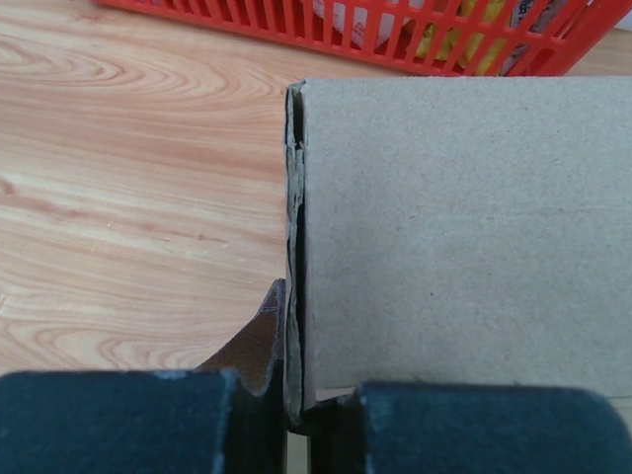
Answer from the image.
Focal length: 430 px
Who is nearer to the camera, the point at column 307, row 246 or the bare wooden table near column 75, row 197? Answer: The point at column 307, row 246
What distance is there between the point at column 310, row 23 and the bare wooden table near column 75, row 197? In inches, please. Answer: 8 in
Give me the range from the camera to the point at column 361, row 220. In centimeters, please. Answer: 7 cm
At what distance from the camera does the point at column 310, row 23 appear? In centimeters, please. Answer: 30 cm
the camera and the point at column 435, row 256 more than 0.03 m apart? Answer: Yes
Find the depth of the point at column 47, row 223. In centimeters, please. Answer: 29 cm
